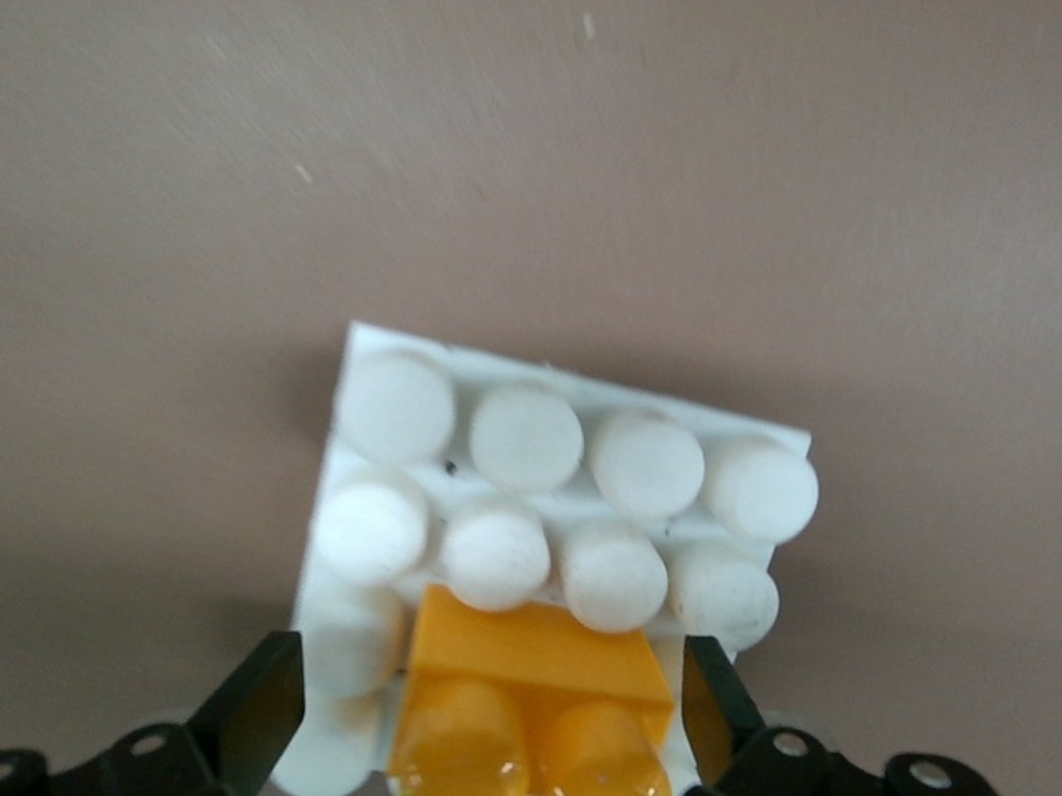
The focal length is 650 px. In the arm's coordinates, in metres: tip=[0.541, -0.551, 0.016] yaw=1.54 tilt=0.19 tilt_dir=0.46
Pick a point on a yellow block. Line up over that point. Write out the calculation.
Yellow block: pixel (531, 680)
Going straight down, the gripper lands at: (495, 648)
Offset right in the picture ≈ 0.008 m
Offset up in the picture ≈ 0.004 m
Picture right, in the arm's axes = (cos(yaw), sin(yaw)) = (cos(1.54), sin(1.54)) = (0.031, 1.000)
Picture up, in the arm's axes = (-sin(yaw), cos(yaw)) = (-1.000, 0.031)
Move = offset right · picture right + offset up · picture up = 0.008 · (0.031, 1.000) + 0.004 · (-1.000, 0.031) = (-0.004, 0.008) m
Goal = tip + move = (0.541, -0.551) + (-0.004, 0.008) = (0.537, -0.543) m
Length of the move = √((-0.004)² + 0.008²) = 0.009 m
Lined up to begin with (within 0.02 m)? 0.009 < 0.02, so yes
